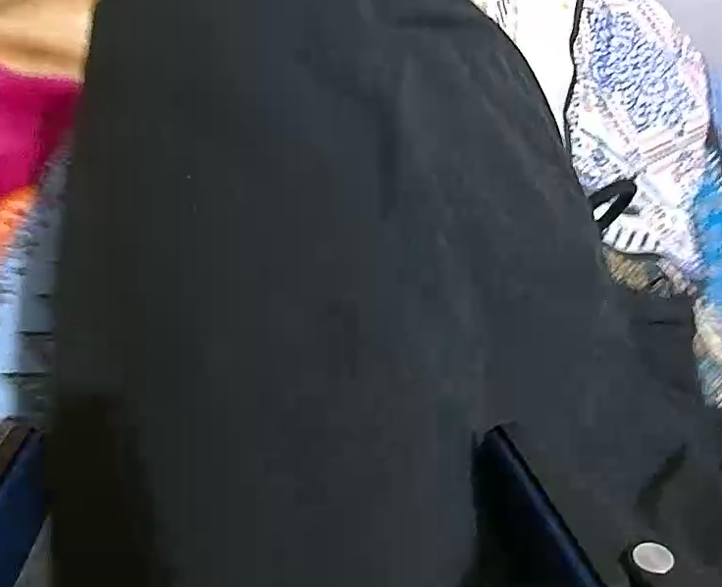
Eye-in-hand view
Would you say point (72,58) sits under 10 centimetres away from the camera? Write 1 for yes and 0 for no.
0
Does the gap between the lens and point (675,135) exceed 26 centimetres? Write 1 for yes and 0 for no.
1
Which is further into the scene, point (25,250) or point (543,494)?
The more distant is point (25,250).
what is distance of point (531,486) to the camera
Around 9.4 centimetres.
Of point (678,245) and point (31,521), which sits deeper in the scene?
That would be point (678,245).
